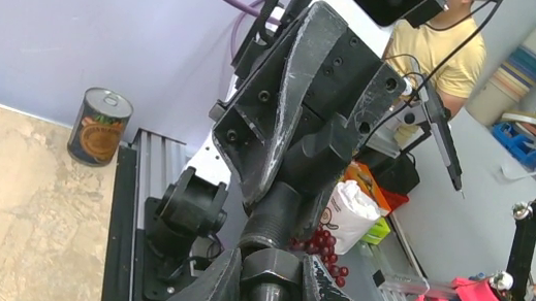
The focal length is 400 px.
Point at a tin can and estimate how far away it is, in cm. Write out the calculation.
Pixel: (101, 123)
Edge pixels: (83, 162), (113, 92)
Size in the image = √((113 - 83)² + (162 - 92)²) = 76 px
True size ≈ 12.5 cm
Distance = focal length · true size / size in the image = 400 · 12.5 / 76 = 65.8 cm
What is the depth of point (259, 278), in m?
0.134
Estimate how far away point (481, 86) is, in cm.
271.0
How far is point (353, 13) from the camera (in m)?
0.243
